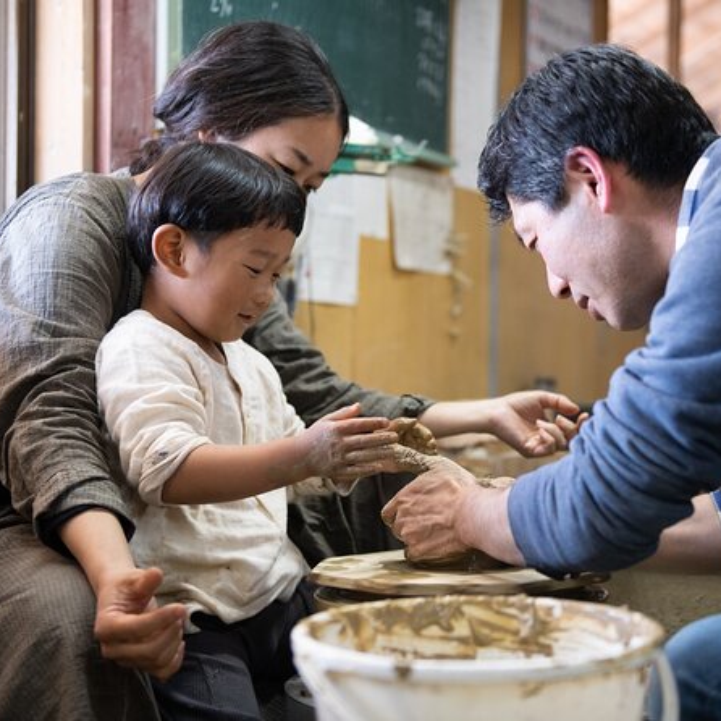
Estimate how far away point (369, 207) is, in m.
4.137
